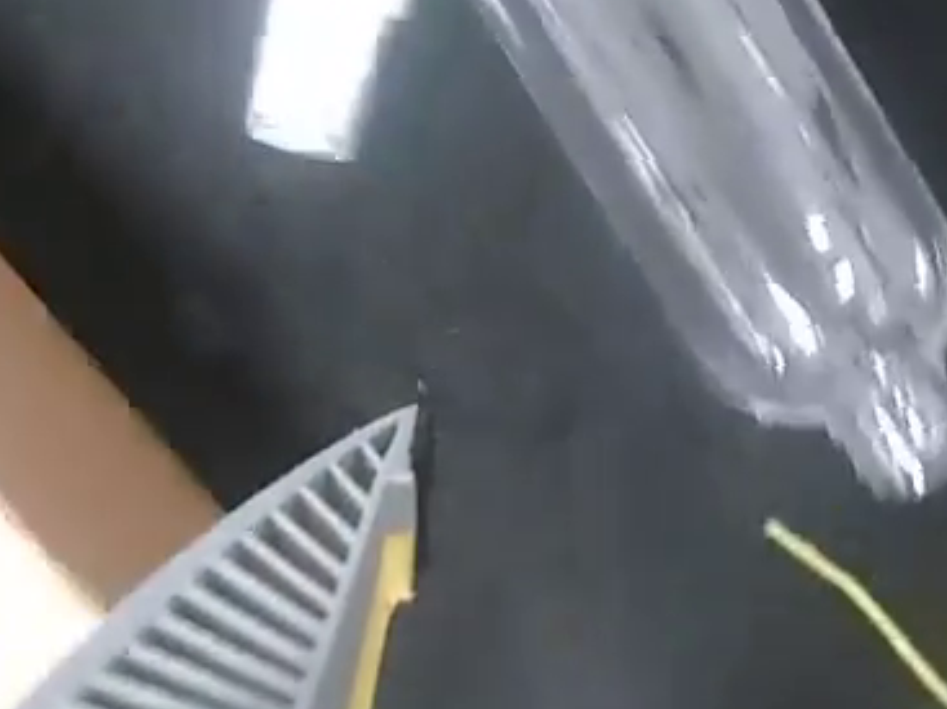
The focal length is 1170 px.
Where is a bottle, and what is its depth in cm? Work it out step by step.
Pixel: (654, 14)
Edges: (609, 221), (857, 72)
Span in pixels = √((857 − 609)² + (221 − 72)²) = 289 px
Real span ≈ 4.8 cm
Depth = focal length × real span / span in pixels = 1170 × 4.8 / 289 = 19.4 cm
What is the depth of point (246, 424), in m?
0.213
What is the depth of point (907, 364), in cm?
19.9
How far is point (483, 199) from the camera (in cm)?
20.3
